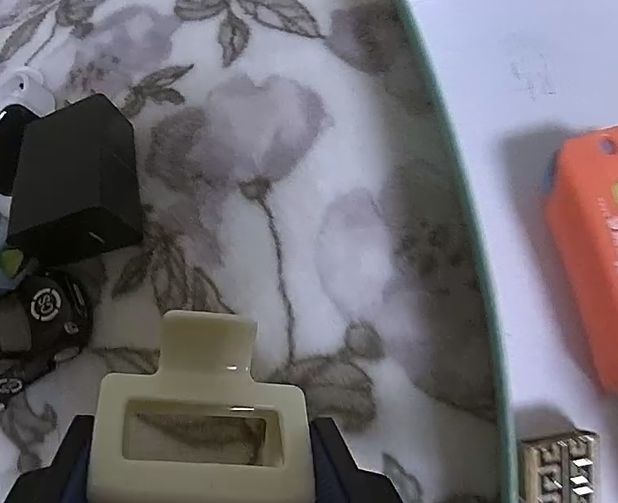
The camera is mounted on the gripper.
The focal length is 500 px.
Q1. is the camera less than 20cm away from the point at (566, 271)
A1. Yes

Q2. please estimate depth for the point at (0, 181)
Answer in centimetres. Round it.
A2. 18cm.

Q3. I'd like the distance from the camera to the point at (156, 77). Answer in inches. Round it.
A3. I'd estimate 7in.

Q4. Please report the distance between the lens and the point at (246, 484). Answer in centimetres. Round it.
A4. Roughly 10cm from the viewpoint.

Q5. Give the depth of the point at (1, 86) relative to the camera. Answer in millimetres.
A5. Its depth is about 187mm.

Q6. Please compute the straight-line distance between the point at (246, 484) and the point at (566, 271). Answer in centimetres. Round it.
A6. About 10cm.

